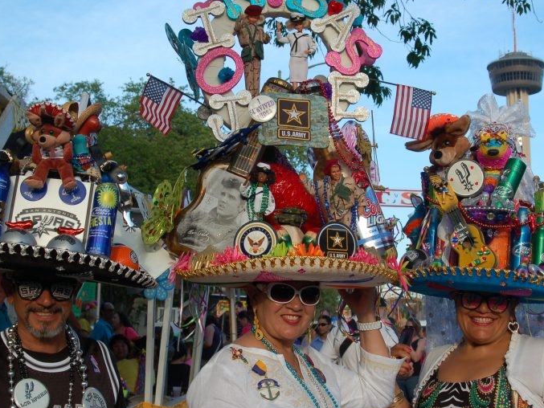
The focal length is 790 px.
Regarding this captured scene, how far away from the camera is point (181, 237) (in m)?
5.43

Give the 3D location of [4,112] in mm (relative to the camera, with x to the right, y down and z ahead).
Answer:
(-2274, -776, 6709)

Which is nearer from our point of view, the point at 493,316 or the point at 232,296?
the point at 493,316

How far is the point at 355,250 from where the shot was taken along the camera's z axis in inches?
141

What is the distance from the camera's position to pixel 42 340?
3.23m

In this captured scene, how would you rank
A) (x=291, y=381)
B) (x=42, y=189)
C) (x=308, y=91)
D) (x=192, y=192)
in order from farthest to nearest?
(x=192, y=192)
(x=308, y=91)
(x=42, y=189)
(x=291, y=381)

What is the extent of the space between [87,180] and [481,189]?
2045mm

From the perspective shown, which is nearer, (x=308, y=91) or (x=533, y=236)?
(x=533, y=236)

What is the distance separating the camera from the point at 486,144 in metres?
4.25

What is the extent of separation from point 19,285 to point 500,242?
7.64 ft

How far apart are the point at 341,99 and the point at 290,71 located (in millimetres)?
434

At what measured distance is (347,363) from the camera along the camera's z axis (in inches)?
161

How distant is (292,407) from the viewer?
3.14 m

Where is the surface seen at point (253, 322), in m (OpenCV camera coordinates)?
(-0.08, 0.52, 3.47)

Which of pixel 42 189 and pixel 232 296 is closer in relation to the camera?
pixel 42 189

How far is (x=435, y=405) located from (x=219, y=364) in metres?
1.02

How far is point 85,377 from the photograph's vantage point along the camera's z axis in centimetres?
325

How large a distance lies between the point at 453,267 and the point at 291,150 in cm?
422

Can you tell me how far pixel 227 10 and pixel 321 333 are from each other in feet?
15.9

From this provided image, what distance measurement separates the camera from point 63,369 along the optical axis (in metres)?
3.23

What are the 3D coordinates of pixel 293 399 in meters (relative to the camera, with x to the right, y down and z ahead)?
(0.09, 0.79, 3.17)

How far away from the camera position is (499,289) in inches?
137

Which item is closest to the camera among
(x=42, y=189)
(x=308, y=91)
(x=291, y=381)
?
(x=291, y=381)
